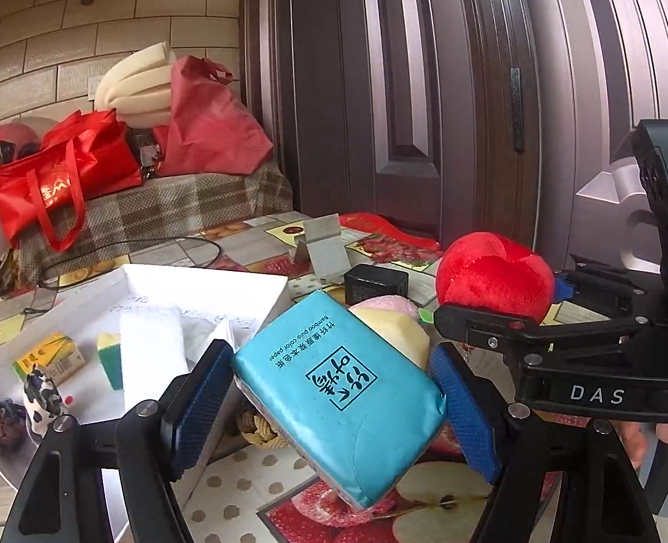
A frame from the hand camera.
Tell me how far into the scene the spot at pixel (451, 225) sits, measured from the camera. In mm, please. Reply in plain English.
Answer:
713mm from the camera.
Tell me which of the spot at pixel (171, 73) and the spot at pixel (209, 266) is more distant from the lens. Reply in plain English.
Answer:
The spot at pixel (171, 73) is the more distant one.
camera to the spot at pixel (451, 193) distance pls
In mm, please. Reply in plain English.
Answer:
I'd estimate 688mm.
What depth would a depth sensor at the camera report for the spot at pixel (488, 75)? In mm, please. Reply in plain English.
Answer:
Estimated at 418mm.
Give me the depth of the spot at pixel (413, 224). In mm, please. Reply in plain English.
Answer:
It's 814mm away.
Give me the direct distance from the spot at pixel (209, 266) to the spot at pixel (488, 75). In mm, please. Reply in plain English.
Answer:
It's about 564mm.
Report the depth value at the spot at pixel (178, 278). In mm, please. Reply in plain English.
Answer:
The depth is 360mm.
